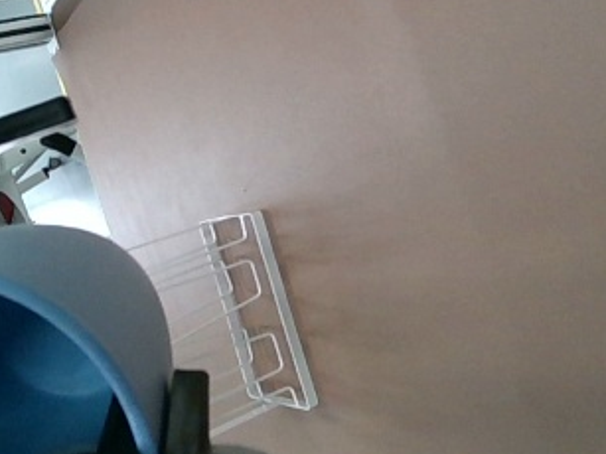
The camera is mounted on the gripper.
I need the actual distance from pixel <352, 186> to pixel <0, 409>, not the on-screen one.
about 20.9 inches
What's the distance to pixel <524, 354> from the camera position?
about 24.0 inches
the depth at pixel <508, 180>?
about 22.5 inches
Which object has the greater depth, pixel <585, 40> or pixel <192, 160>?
pixel <192, 160>
